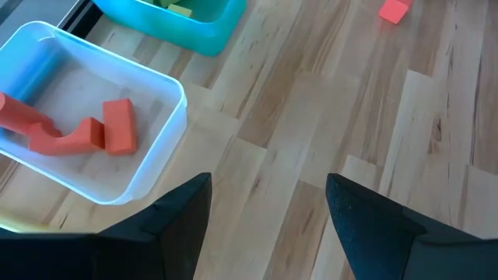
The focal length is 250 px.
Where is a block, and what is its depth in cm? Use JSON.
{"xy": [118, 113], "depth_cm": 27.3}
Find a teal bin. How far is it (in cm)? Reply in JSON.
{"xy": [201, 33], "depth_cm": 27.7}
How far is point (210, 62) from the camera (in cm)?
31.7
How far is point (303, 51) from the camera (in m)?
0.327
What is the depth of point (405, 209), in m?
0.074
